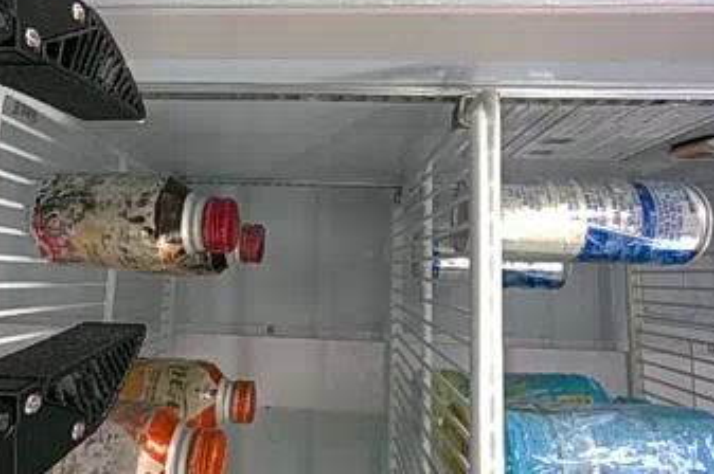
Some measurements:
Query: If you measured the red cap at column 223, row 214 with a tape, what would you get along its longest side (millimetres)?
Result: Around 37 mm.
